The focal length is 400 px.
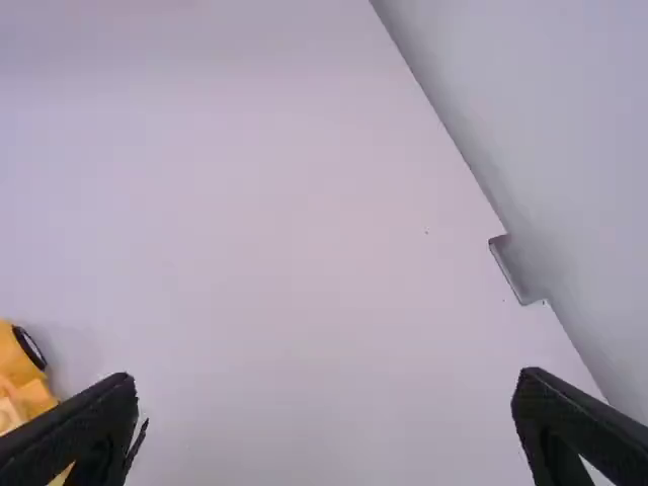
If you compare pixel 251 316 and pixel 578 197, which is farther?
pixel 578 197

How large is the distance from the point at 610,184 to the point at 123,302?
0.36 meters

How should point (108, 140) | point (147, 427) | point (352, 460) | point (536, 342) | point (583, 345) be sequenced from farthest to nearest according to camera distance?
point (583, 345), point (536, 342), point (108, 140), point (352, 460), point (147, 427)

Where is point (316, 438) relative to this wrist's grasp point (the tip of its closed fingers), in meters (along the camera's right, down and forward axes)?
(-0.006, 0.082, 0.148)

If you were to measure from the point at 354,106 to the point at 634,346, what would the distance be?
0.32 meters

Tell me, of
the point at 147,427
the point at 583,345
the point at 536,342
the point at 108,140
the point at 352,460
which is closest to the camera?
the point at 147,427

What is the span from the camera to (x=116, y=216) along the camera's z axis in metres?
0.27

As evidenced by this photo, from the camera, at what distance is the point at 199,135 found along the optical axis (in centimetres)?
31.8

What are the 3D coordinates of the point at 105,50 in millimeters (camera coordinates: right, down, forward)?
(-184, -166, 329)

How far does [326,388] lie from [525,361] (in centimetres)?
16.8

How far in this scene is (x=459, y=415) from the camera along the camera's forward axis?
0.28m

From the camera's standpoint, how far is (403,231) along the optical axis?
33.5 centimetres

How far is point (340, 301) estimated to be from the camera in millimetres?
289

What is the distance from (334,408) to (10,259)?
0.718ft

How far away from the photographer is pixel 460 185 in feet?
1.25

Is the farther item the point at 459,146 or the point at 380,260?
the point at 459,146

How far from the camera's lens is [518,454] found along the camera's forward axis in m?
0.28

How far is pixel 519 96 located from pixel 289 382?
0.32m

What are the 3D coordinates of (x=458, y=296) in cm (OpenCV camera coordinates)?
(10.8, 3.9, 32.2)

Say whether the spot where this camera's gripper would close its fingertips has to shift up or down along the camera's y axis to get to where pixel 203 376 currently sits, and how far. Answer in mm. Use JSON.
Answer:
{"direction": "down", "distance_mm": 43}

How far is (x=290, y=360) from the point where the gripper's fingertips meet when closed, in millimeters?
170

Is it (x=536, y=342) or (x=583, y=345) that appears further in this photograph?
(x=583, y=345)

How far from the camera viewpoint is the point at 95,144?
0.29 metres

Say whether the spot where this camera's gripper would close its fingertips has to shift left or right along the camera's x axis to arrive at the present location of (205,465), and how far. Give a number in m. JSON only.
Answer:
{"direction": "left", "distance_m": 0.068}

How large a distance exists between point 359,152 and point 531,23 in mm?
180

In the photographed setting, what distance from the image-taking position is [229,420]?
23.3cm

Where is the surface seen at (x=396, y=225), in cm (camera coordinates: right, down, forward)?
(6.0, -1.9, 33.6)
